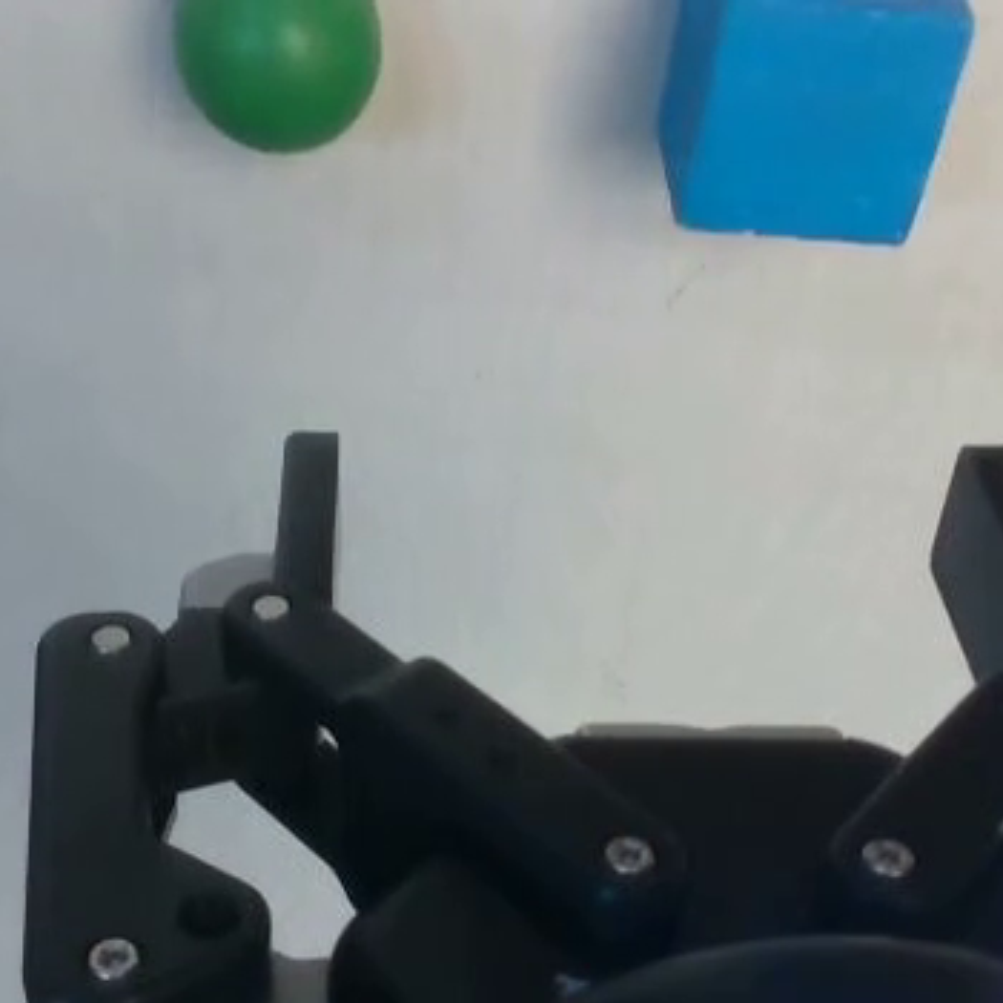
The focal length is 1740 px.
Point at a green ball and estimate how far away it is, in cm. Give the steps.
Position in the image: (282, 61)
Edges: (181, 77), (379, 77)
Size in pixels = 379 - 181 = 198 px
True size ~ 4.1 cm
Distance from the camera = focal length * true size / size in pixels = 1740 * 4.1 / 198 = 36.0 cm
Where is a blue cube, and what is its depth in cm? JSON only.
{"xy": [812, 113], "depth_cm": 34.8}
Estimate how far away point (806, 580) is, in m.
0.50
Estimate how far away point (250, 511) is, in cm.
48.2
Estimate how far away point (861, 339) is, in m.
0.44
